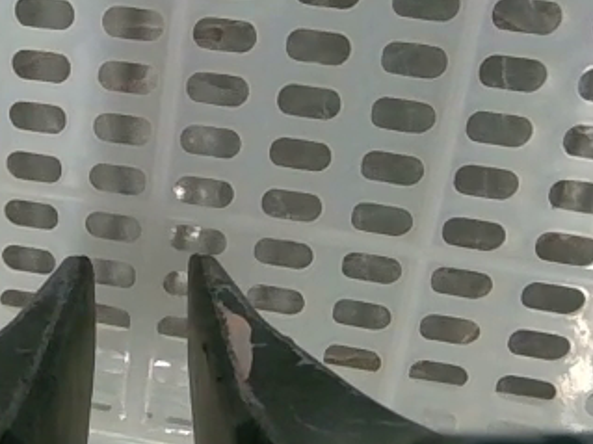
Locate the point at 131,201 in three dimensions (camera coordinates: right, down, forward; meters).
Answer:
(-0.036, -0.004, 0.170)

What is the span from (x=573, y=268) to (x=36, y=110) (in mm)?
113

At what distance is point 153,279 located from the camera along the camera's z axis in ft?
0.583

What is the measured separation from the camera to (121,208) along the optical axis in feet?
0.560

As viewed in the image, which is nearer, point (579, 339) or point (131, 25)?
point (131, 25)

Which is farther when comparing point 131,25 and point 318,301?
point 318,301

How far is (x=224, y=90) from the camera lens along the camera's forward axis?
0.161 m

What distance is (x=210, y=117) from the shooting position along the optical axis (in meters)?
0.163

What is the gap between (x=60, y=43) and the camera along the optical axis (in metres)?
0.155

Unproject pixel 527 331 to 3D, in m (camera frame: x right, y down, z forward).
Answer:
(0.047, 0.023, 0.181)

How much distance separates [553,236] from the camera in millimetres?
171

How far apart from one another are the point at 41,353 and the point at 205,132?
81mm

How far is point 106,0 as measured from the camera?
0.152m

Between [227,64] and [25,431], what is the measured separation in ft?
0.334

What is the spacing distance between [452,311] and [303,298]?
3.1cm

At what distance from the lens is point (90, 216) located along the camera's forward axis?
6.70 inches

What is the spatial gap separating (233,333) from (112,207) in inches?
2.99

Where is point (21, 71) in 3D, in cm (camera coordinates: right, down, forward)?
(-5.6, -3.1, 15.6)

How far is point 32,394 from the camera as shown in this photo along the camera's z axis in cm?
8.0
